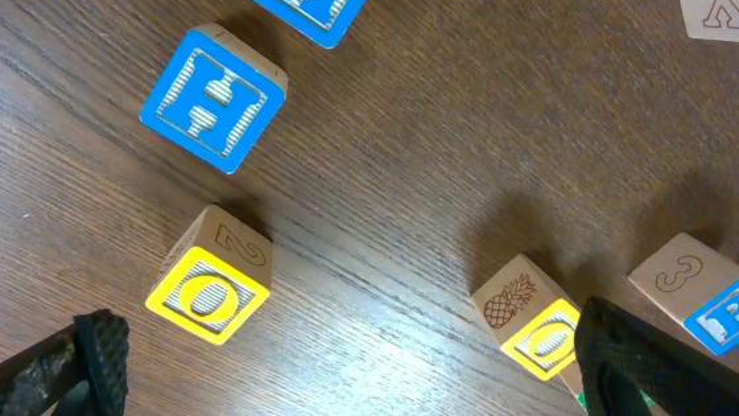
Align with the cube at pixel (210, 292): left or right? left
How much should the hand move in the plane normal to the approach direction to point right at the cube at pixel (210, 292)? 1.6 in left / 0.9 in down
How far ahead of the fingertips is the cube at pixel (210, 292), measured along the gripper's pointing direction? approximately 1.5 in
